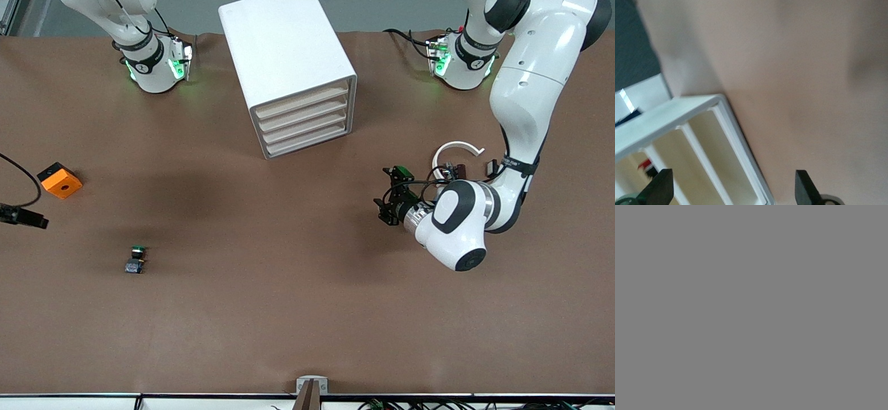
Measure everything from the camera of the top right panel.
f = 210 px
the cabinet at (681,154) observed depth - 67.7 cm
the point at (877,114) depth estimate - 16.9 cm
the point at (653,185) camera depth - 12.3 cm
